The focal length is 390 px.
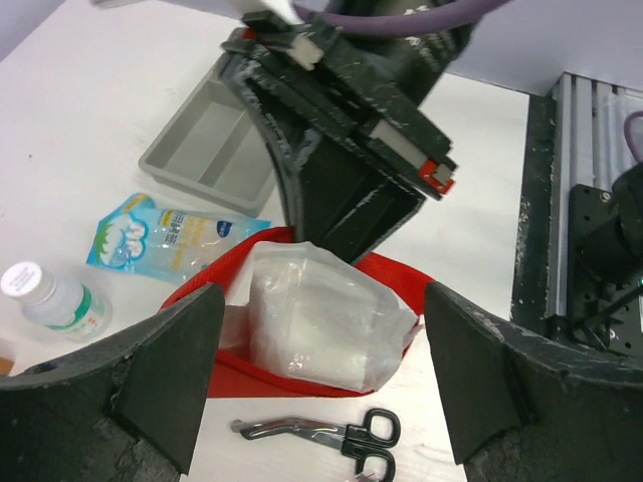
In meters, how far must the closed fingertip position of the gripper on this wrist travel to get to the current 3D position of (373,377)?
0.042

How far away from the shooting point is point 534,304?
423 millimetres

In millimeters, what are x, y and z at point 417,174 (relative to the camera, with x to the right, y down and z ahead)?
(37, -27, 160)

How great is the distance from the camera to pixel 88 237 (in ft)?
1.355

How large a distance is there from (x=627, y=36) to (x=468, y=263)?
39.8cm

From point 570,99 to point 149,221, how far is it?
1.909 ft

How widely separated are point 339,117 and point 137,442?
0.118 m

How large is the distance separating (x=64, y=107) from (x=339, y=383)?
0.528 m

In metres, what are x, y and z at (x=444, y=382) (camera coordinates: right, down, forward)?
(0.037, 0.045, 0.123)

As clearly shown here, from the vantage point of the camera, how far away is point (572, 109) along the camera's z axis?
55.1 cm

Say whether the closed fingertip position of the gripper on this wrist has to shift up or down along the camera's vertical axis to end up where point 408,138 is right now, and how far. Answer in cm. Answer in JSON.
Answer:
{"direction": "up", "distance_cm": 5.8}

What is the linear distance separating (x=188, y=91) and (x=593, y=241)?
51.5cm

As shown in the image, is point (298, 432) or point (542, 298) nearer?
point (298, 432)

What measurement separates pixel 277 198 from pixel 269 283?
30.4 centimetres

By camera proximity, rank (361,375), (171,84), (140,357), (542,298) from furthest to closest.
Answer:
(171,84) > (542,298) > (361,375) > (140,357)

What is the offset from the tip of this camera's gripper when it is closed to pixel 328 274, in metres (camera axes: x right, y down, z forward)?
(0.003, -0.005, 0.009)

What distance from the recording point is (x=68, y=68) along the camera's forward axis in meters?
0.523

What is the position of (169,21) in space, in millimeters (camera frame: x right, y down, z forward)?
(-236, -327, 579)

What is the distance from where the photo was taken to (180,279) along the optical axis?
39.4cm

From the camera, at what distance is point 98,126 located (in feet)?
1.580

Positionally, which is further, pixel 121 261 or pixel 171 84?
pixel 171 84

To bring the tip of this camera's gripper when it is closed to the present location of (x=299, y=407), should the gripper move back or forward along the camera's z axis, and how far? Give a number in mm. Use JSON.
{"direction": "forward", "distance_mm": 200}

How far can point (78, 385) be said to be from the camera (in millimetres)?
63

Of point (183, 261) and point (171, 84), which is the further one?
point (171, 84)

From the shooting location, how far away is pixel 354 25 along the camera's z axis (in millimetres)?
137

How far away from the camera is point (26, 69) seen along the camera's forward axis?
0.517m

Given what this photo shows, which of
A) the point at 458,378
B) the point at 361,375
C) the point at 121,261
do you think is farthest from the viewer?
the point at 121,261
